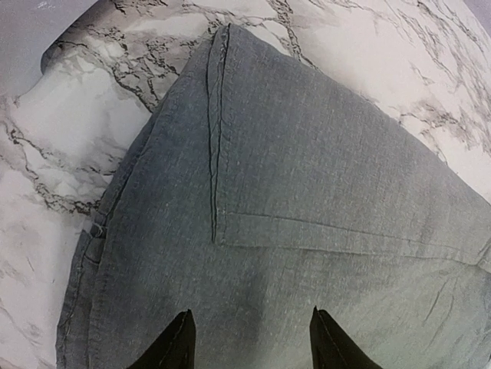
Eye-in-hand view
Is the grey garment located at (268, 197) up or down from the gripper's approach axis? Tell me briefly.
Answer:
Move up.
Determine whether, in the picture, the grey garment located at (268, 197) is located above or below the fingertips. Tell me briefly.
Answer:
The grey garment located at (268, 197) appears above the fingertips in the picture.
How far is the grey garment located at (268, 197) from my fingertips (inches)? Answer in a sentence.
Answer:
Right now, the grey garment is 2.7 in from the gripper tips.
